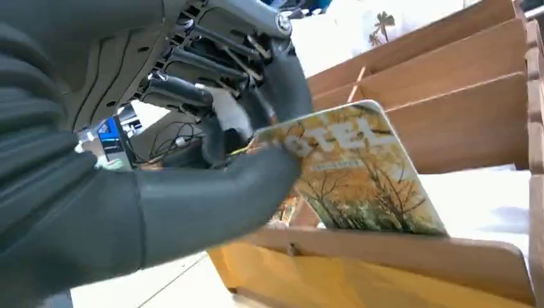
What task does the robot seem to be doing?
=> Handling a printed card at an organizer
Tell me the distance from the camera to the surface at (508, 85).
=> 5 inches
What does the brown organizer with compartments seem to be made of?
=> It seems to be made of wood or a wood-like board.
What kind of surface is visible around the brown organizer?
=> There is a plain white surface around it.
